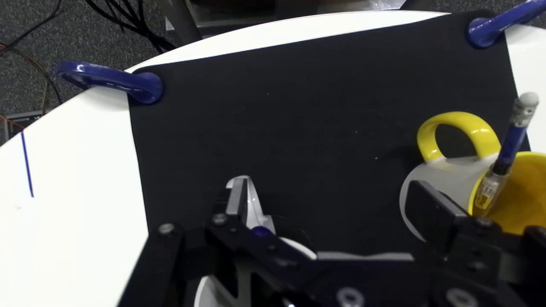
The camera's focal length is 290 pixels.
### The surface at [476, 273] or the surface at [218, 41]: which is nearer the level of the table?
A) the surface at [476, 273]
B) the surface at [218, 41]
B

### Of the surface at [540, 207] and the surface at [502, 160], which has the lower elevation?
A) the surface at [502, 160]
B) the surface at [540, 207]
B

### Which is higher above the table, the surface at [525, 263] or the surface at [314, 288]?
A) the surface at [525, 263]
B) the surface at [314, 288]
B

